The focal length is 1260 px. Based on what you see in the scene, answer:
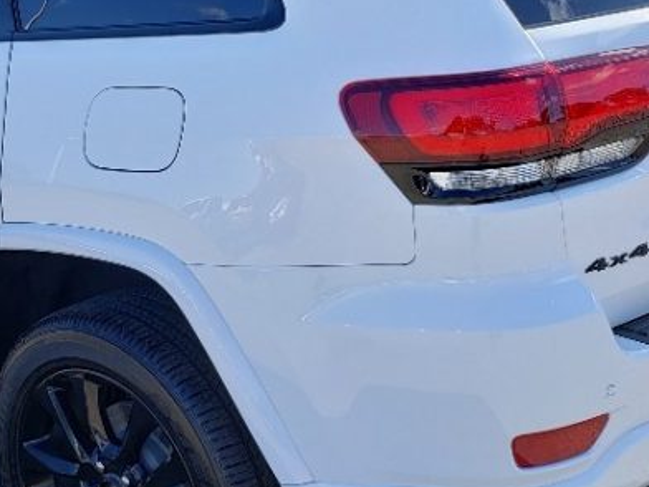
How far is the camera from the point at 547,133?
87.2 inches

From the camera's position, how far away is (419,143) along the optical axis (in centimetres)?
221

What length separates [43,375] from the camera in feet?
9.09

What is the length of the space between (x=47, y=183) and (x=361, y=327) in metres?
0.79

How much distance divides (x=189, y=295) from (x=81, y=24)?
0.69 metres

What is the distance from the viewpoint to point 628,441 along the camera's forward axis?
240 cm

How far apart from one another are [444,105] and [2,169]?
41.3 inches

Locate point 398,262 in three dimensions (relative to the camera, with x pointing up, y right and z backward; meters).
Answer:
(-0.03, 0.13, -2.24)

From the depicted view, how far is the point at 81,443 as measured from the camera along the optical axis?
283 cm

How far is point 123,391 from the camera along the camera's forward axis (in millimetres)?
2672

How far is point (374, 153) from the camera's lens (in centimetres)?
223

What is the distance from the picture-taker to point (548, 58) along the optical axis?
224cm

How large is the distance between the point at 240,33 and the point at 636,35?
735 millimetres

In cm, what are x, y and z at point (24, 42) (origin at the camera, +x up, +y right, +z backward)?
(45, -67, -276)

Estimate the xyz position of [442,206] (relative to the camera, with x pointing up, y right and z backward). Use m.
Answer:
(0.06, 0.20, -2.21)

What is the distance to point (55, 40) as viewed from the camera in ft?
8.89

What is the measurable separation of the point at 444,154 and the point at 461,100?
10 cm
